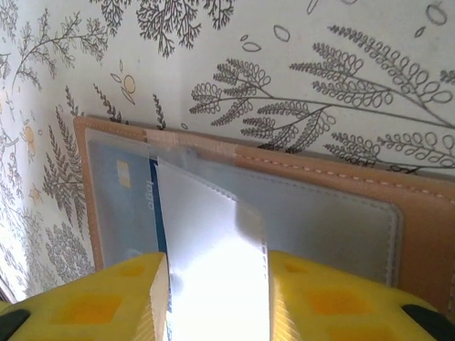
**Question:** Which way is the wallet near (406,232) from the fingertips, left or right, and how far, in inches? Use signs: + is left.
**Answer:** -1.7

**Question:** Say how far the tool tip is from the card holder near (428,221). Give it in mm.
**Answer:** 52

